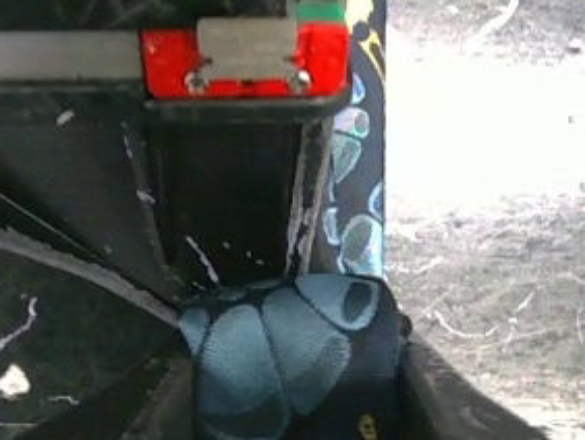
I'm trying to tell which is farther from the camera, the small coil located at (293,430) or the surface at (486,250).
the surface at (486,250)
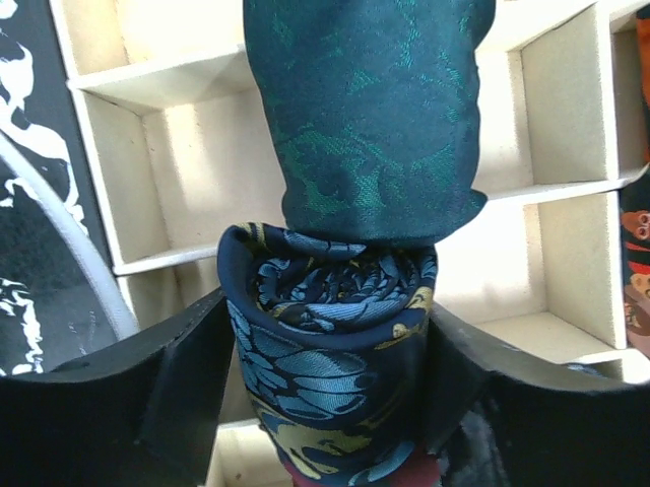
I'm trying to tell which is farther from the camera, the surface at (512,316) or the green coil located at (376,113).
the surface at (512,316)
